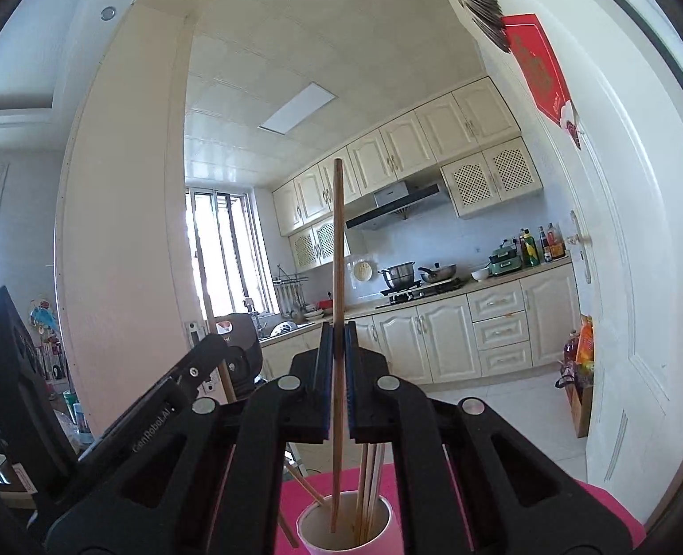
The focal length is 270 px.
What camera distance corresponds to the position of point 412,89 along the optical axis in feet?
5.716

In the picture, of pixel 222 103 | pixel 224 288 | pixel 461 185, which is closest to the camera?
pixel 222 103

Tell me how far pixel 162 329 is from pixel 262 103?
1763mm

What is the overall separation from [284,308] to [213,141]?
1.802 m

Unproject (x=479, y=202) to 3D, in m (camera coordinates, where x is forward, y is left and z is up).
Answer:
(1.898, -1.090, 0.576)

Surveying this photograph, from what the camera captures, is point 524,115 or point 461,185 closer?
point 524,115

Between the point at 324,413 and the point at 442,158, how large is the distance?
225.1 centimetres

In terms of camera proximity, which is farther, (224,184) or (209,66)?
(224,184)

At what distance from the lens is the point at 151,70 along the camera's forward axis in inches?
16.64

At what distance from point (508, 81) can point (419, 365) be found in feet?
6.642

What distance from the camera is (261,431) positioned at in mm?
60

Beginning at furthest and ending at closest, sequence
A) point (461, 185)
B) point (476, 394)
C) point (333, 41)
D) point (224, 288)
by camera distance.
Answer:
1. point (224, 288)
2. point (461, 185)
3. point (476, 394)
4. point (333, 41)

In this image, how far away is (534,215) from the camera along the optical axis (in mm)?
1798

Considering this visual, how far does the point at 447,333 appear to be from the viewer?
6.343ft

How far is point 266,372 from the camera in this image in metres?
1.791

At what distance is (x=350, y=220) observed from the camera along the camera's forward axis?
98.05 inches

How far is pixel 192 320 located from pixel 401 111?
2338mm

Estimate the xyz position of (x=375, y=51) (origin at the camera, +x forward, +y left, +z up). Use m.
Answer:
(1.276, -0.218, 1.416)

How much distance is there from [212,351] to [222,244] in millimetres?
2735

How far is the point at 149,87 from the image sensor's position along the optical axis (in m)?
0.424

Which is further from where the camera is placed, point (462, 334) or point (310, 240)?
point (310, 240)

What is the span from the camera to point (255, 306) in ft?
8.826

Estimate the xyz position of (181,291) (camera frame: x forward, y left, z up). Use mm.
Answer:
(464, 307, -30)
